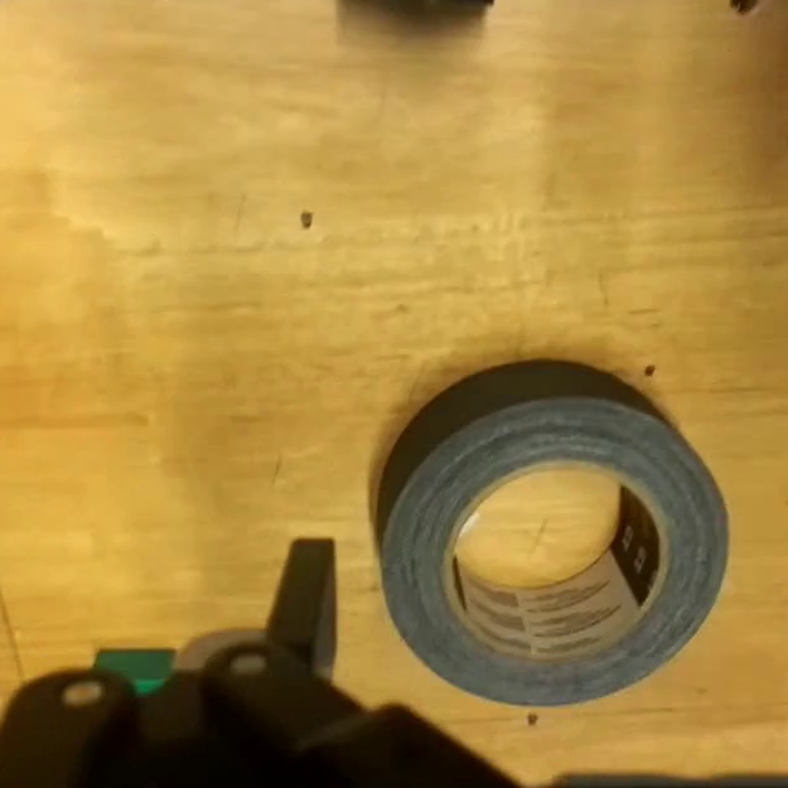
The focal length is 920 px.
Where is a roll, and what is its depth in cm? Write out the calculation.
Location: (552, 644)
Edges: (379, 552), (723, 511)
Span in the image = sqrt((723 - 379)^2 + (552 - 511)^2) = 346 px
Actual span ≈ 12.3 cm
Depth = focal length * actual span / span in the image = 920 * 12.3 / 346 = 32.7 cm
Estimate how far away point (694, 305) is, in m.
0.351
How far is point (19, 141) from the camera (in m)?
0.318
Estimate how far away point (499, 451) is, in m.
0.315
